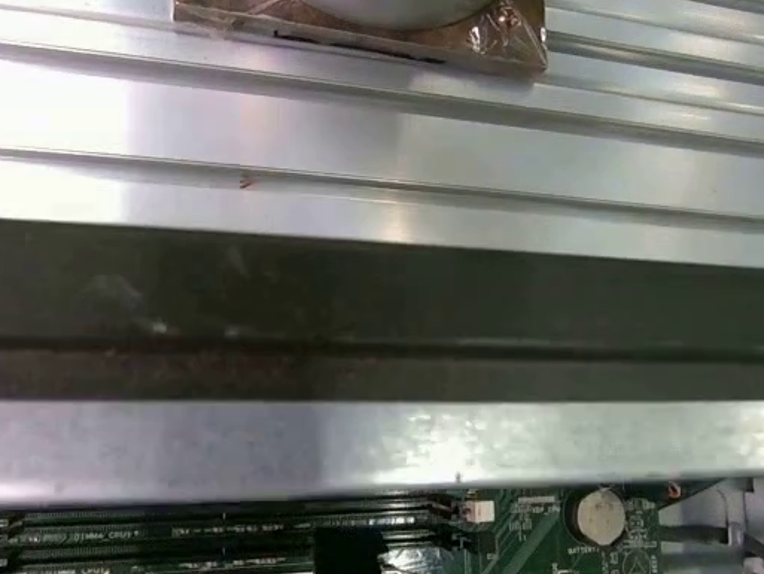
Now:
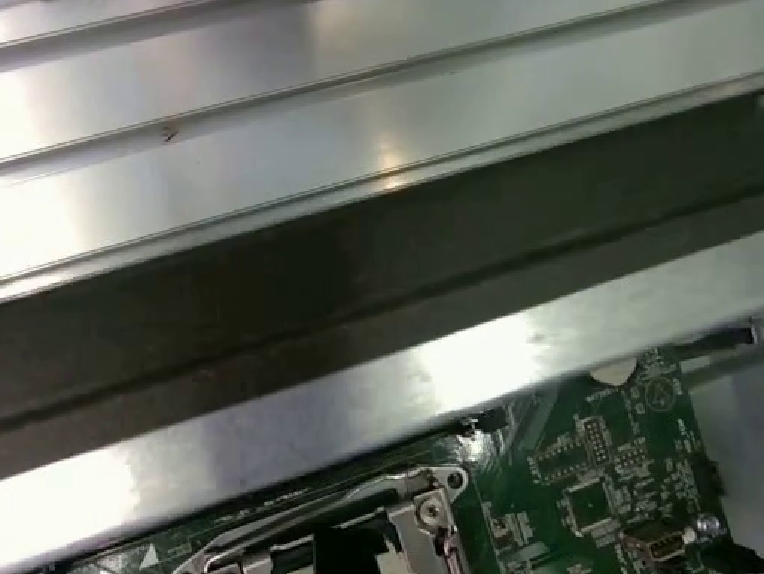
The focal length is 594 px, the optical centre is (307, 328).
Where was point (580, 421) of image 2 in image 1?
[557, 570]
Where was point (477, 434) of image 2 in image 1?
[460, 552]
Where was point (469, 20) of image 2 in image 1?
[539, 173]
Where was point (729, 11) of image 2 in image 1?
[756, 239]
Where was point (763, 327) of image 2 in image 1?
[739, 531]
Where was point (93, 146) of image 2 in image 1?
[176, 169]
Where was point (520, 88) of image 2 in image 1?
[569, 245]
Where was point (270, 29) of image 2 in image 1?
[366, 122]
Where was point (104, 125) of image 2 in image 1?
[192, 155]
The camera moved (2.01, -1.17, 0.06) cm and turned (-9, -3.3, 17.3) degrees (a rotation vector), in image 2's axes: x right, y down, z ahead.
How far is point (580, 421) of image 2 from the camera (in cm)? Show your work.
In image 1: (557, 570)
Lens distortion: small
Corrected for the turn = (557, 570) rotated by (9, 3.3, -17.3) degrees = (634, 386)
Parallax in x = 634 - 580 = 54 px
Pixels from centre = 634 - 307 = 327 px
Depth = (focal length * move right - pixels from centre * move ahead) / parallax = (594 * 2.01 - 327 * 0.06) / 54 = (1193.94 - 19.62) / 54 = 1174.32 / 54 = 21.7 cm
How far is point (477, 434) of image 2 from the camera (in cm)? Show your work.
In image 1: (460, 552)
Lens distortion: small
Corrected for the turn = (460, 552) rotated by (9, 3.3, -17.3) degrees = (535, 397)
Parallax in x = 535 - 477 = 58 px
Pixels from centre = 535 - 307 = 228 px
Depth = (focal length * move right - pixels from centre * move ahead) / parallax = (594 * 2.01 - 228 * 0.06) / 58 = (1193.94 - 13.68) / 58 = 1180.26 / 58 = 20.3 cm
